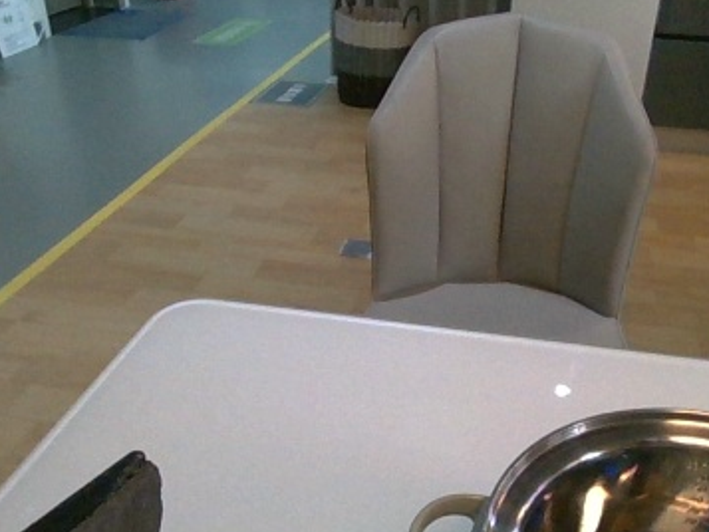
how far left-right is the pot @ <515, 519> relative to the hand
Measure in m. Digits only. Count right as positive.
0.045
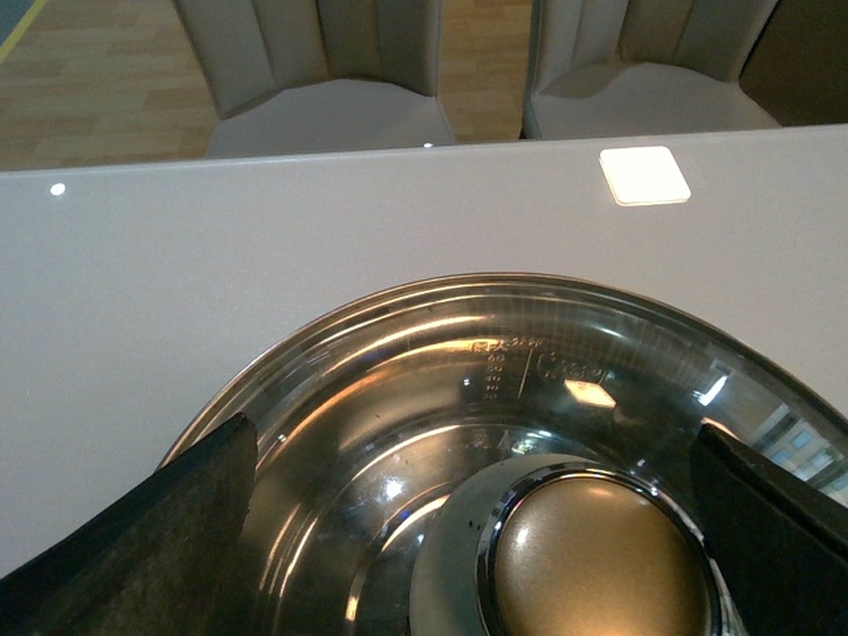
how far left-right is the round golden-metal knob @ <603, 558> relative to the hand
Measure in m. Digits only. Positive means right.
0.023
